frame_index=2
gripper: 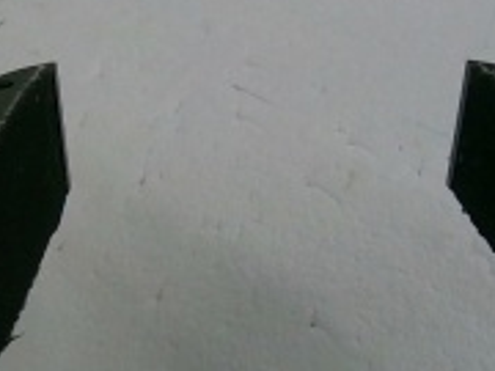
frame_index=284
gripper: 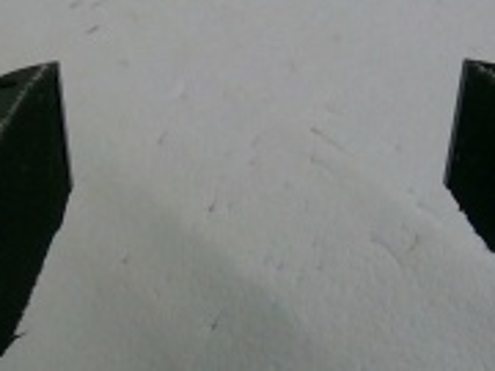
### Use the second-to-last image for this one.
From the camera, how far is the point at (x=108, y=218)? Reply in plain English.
The z-distance from the camera to the point at (x=108, y=218) is 15.8cm.

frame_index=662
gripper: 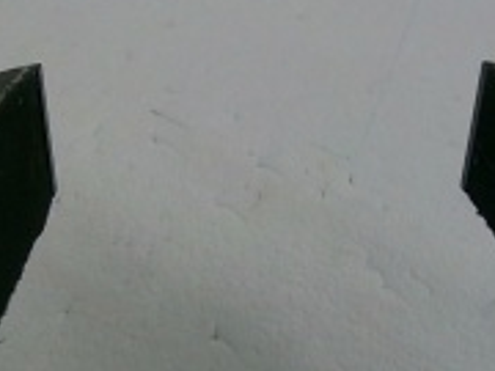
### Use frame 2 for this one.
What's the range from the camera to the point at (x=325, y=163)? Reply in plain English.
Measured from the camera, the point at (x=325, y=163) is 17.0cm away.

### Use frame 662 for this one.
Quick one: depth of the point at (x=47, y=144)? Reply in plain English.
The point at (x=47, y=144) is at a depth of 11.8cm.

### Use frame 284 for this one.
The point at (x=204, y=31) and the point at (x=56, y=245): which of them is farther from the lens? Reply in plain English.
Depth comparison of the point at (x=204, y=31) and the point at (x=56, y=245): the farther is the point at (x=204, y=31).

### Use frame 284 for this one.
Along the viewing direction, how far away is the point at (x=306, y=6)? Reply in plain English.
Seen from the camera, the point at (x=306, y=6) lies at a depth of 21.8cm.

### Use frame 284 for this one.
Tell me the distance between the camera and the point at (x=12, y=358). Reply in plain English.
From the lens, the point at (x=12, y=358) is about 14.3cm away.

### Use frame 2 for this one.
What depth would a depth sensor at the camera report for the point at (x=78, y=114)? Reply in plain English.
By my estimate, the point at (x=78, y=114) is 17.5cm from the camera.

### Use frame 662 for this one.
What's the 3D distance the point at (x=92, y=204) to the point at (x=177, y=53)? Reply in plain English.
The distance separating the point at (x=92, y=204) and the point at (x=177, y=53) is roughly 6.7cm.

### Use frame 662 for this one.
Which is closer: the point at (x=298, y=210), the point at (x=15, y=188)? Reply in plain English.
Of the point at (x=298, y=210) and the point at (x=15, y=188), the shallower in depth is the point at (x=15, y=188).

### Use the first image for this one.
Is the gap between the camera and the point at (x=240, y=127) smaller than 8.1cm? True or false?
False.

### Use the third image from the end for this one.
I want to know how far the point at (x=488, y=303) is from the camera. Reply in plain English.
From where the picture was taken, the point at (x=488, y=303) is about 15.2cm away.

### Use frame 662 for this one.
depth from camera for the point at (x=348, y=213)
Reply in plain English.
The camera sees the point at (x=348, y=213) at a depth of 17.8cm.

